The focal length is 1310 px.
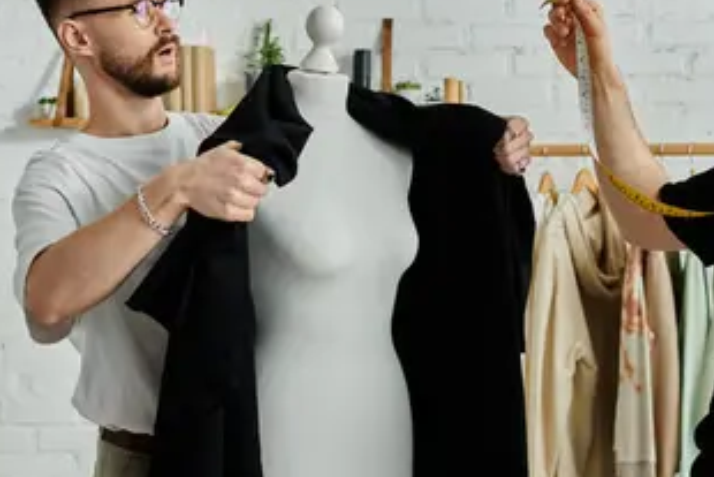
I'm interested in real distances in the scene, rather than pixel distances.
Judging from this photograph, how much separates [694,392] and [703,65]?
1.09 m

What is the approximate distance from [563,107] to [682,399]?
1053 millimetres

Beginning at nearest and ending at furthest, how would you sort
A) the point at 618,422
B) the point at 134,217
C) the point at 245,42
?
the point at 134,217, the point at 618,422, the point at 245,42

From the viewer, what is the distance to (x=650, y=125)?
4.02 m

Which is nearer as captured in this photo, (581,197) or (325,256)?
(325,256)

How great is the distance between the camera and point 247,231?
1.98 m

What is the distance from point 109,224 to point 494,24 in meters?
2.41

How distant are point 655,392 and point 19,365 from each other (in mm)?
2084

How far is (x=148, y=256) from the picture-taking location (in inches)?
80.6

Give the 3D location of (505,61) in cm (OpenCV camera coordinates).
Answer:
(46, -55, 407)

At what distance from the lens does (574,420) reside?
3.51 m

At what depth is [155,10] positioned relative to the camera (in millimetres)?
2158

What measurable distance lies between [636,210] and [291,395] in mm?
637

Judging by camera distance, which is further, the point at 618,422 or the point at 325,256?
the point at 618,422

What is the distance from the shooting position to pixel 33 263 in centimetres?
197

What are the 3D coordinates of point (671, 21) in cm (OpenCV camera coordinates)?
(97, -67, 399)

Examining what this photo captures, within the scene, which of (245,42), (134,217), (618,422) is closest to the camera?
(134,217)

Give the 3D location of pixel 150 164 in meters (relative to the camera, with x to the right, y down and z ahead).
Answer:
(-0.34, -0.12, 2.17)

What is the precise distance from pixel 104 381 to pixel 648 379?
1.78 metres

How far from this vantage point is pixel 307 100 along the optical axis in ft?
6.79

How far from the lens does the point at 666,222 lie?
2.07 m

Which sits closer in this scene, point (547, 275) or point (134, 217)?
point (134, 217)

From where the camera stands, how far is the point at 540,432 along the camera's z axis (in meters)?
3.45
